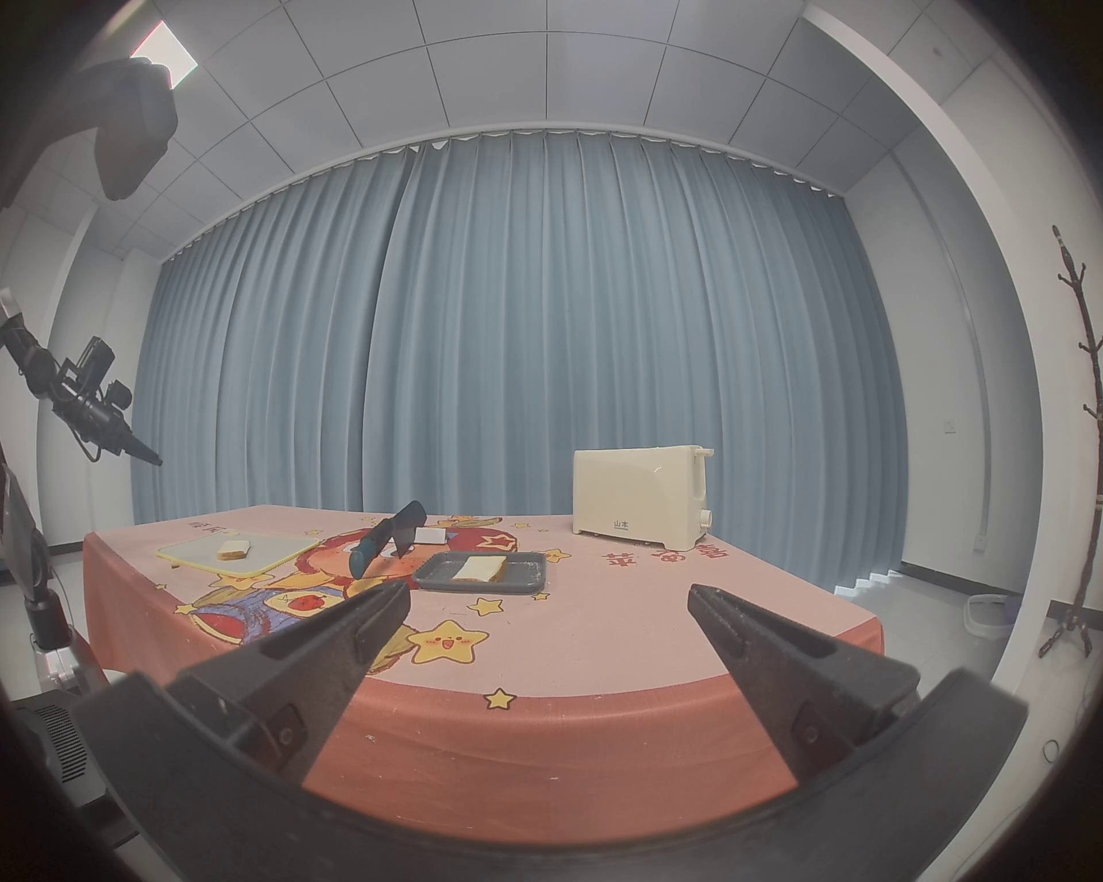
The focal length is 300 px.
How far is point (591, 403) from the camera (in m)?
1.224
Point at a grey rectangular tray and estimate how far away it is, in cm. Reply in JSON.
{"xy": [526, 568], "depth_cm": 37.3}
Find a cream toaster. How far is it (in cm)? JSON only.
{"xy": [645, 494], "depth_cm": 45.7}
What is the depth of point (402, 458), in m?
1.226
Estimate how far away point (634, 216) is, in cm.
128.0
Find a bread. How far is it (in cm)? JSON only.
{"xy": [484, 568], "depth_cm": 34.8}
